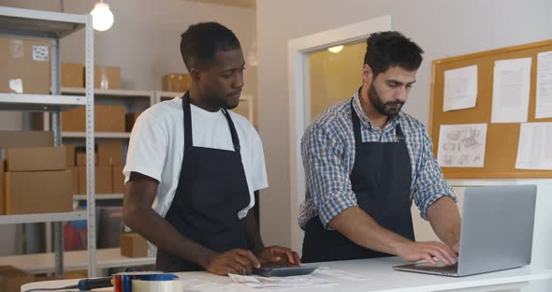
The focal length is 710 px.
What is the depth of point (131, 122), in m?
6.770
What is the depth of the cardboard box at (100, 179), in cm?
652.3
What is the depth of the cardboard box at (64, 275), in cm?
333.4
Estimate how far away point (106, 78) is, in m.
6.570
